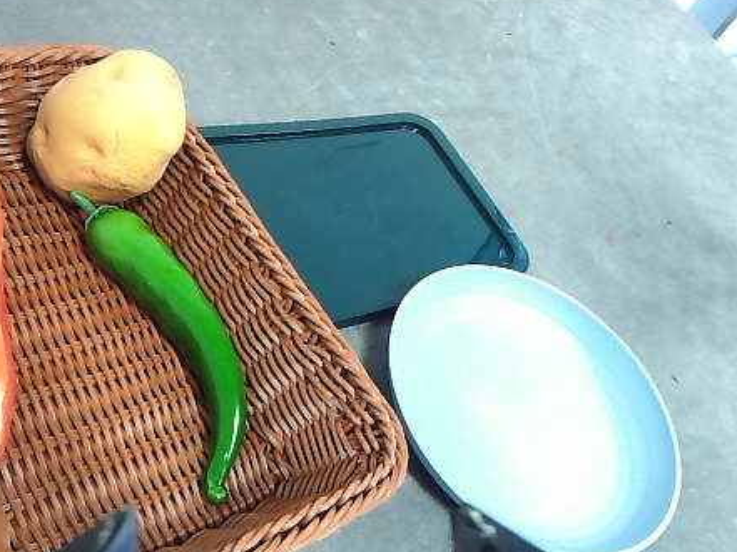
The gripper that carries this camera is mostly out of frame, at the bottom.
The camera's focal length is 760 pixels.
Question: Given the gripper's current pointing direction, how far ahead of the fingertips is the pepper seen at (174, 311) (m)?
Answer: about 0.242 m

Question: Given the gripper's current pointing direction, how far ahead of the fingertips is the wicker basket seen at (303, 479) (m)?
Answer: about 0.206 m

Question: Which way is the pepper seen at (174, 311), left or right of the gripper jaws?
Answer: left

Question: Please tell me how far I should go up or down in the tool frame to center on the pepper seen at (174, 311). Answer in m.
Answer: down by 0.027 m

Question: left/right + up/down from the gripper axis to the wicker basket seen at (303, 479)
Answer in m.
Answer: right by 0.003 m, then down by 0.099 m

